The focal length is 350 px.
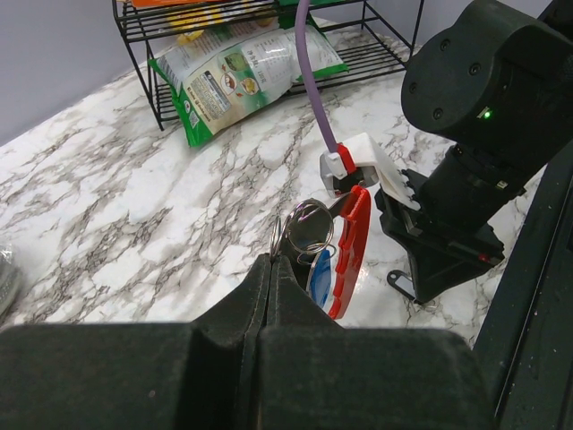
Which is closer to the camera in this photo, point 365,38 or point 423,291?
point 423,291

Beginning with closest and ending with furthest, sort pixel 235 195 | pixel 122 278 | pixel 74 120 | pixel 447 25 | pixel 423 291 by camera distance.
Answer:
pixel 423 291
pixel 122 278
pixel 235 195
pixel 74 120
pixel 447 25

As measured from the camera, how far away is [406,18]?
0.707 meters

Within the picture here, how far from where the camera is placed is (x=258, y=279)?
4.41 inches

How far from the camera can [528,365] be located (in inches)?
12.70

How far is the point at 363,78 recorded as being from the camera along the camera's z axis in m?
0.601

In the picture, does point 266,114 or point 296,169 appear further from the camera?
point 266,114

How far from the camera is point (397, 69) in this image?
2.004 feet

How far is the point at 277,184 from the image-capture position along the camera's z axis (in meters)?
0.472

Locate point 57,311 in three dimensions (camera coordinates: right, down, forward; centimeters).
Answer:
(-25.1, 10.0, 37.6)

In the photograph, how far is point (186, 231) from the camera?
1.421 feet

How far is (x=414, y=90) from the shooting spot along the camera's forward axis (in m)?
0.210

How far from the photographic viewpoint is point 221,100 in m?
0.497

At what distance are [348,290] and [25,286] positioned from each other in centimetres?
37.7

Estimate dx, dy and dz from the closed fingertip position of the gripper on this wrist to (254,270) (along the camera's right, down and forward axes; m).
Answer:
(-0.006, -0.001, -0.026)

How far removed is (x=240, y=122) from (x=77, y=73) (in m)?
0.318

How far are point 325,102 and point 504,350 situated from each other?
427 mm

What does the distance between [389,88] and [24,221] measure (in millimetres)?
581

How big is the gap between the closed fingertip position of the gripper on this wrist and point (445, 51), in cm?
15.0

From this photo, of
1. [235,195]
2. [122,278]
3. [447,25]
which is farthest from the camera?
[447,25]

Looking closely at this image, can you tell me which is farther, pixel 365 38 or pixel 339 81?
pixel 365 38

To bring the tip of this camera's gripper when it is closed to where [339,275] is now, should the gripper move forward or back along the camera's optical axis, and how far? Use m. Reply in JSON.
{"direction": "forward", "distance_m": 0.081}

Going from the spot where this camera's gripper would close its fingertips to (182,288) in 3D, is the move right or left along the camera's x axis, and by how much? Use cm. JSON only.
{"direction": "left", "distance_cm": 11.2}

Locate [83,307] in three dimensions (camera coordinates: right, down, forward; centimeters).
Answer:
(-22.3, 9.6, 37.8)

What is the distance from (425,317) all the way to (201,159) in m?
0.360

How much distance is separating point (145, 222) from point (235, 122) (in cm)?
20.5

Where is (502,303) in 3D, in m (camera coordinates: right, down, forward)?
(0.222, 0.087, 0.360)
